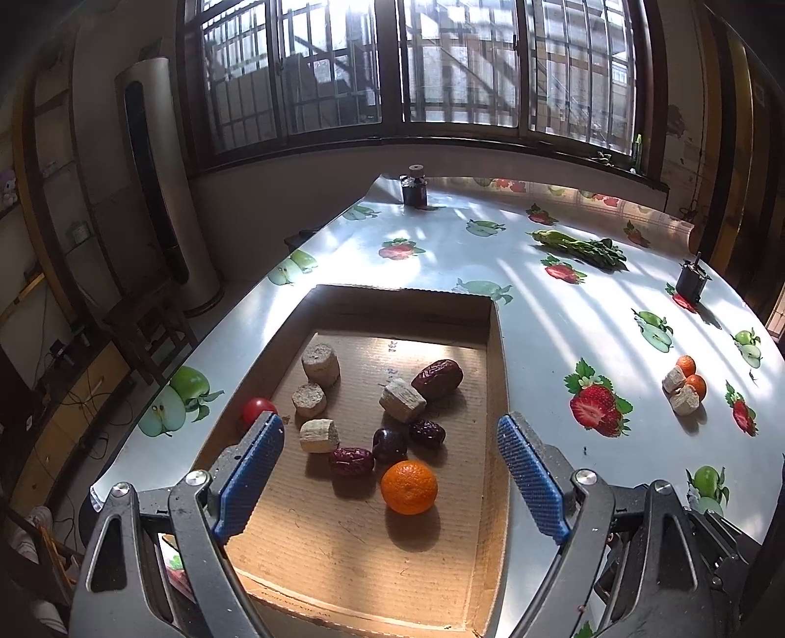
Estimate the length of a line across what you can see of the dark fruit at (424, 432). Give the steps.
True size ~ 2.8 cm
Edges: (409, 425), (443, 441)
Apparent size = sqrt((443 - 409)**2 + (441 - 425)**2) = 38 px
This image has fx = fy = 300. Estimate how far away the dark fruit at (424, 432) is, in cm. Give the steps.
Depth = focal length * true size / apparent size = 300 * 2.8 / 38 = 22.1 cm
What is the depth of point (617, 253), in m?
0.436
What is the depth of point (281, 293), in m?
0.383
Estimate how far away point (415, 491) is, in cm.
16.4
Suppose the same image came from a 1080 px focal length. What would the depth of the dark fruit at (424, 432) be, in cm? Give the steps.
Depth = focal length * true size / apparent size = 1080 * 2.8 / 38 = 79.6 cm
